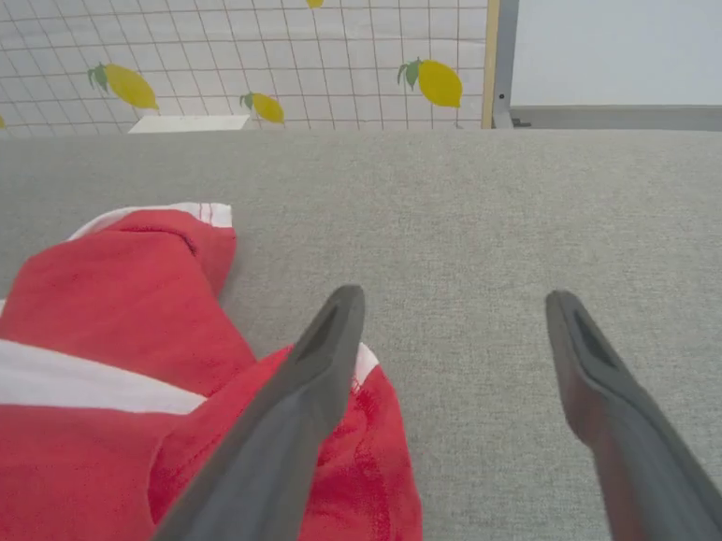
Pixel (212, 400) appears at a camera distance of six inches.
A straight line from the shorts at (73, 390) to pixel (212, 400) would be two inches long.
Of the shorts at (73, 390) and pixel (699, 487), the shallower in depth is pixel (699, 487).
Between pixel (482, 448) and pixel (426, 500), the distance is one inch.
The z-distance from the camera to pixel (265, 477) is three inches.
